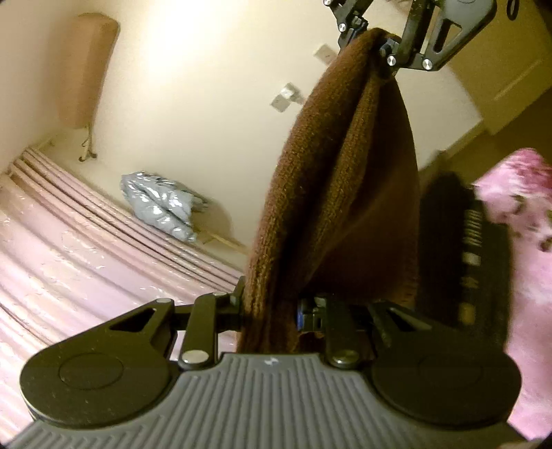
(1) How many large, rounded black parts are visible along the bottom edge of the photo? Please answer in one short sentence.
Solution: There are two large, rounded black parts along the bottom edge.
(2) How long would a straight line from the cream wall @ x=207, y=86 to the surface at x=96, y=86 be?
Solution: 0.8 m.
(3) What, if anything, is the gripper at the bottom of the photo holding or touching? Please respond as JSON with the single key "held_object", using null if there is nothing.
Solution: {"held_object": "brown fabric"}
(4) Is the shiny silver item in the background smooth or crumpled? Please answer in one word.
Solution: Crumpled
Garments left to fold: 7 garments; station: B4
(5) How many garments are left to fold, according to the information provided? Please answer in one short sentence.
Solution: There are 7 garments left to fold.
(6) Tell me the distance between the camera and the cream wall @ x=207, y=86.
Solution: 1.2 m.
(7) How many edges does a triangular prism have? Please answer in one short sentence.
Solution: A triangular prism has nine edges.
